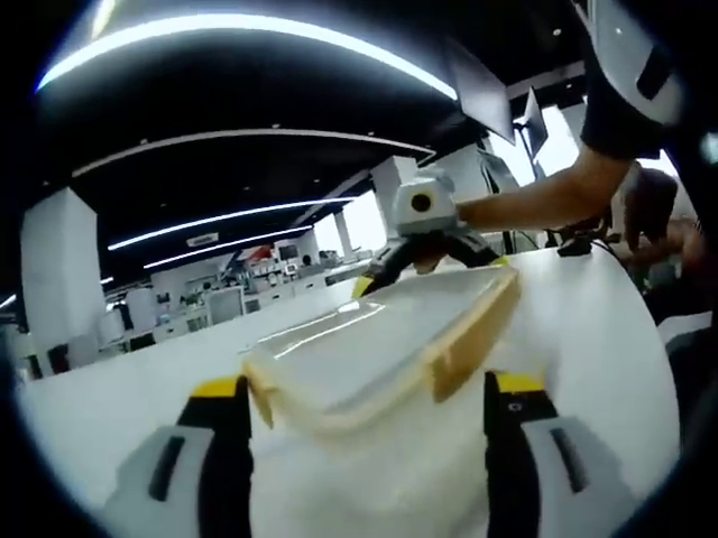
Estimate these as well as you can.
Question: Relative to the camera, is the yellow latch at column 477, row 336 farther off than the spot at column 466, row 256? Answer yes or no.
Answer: No

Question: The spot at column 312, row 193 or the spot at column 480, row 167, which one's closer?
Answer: spot at column 480, row 167

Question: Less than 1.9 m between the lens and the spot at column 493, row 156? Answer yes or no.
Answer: Yes

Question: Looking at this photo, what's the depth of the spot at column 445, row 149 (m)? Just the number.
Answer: 4.42

